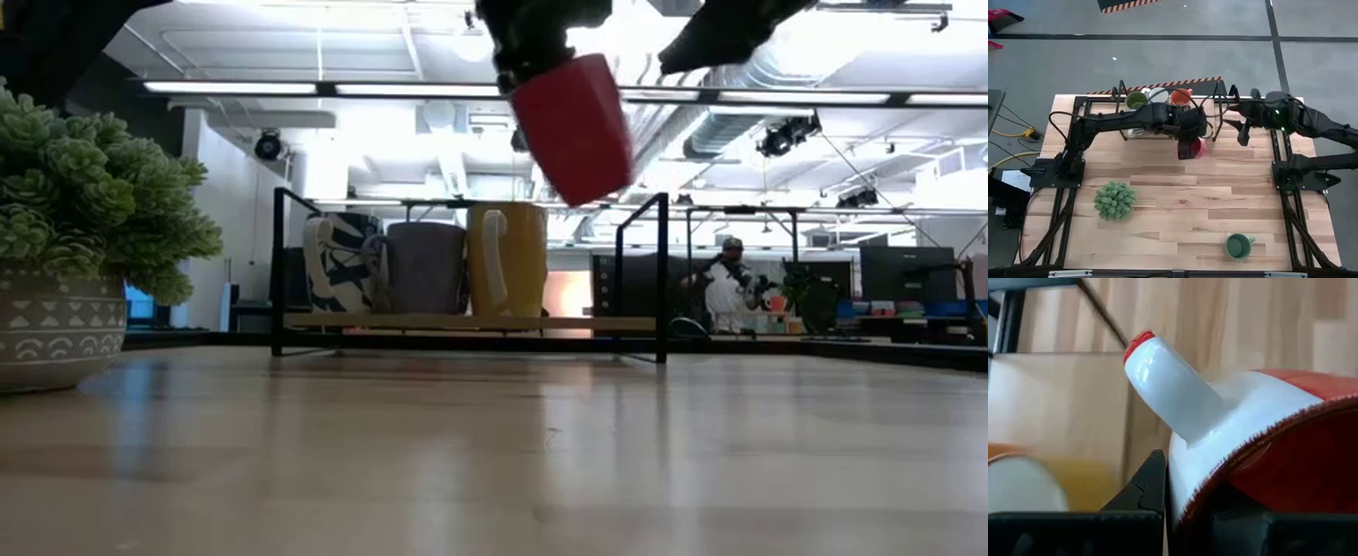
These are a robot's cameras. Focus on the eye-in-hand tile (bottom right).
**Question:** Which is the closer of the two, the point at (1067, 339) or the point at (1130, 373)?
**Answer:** It looks like the point at (1130, 373) is nearer.

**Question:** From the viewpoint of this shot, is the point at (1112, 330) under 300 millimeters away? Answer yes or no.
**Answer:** Yes.

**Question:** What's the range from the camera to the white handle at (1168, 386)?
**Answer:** Its depth is about 66 millimeters.

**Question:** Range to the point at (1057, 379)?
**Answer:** It's about 295 millimeters away.

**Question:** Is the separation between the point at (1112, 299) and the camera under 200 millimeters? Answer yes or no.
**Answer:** No.

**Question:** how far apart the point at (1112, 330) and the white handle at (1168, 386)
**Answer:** Around 178 millimeters, point to point.

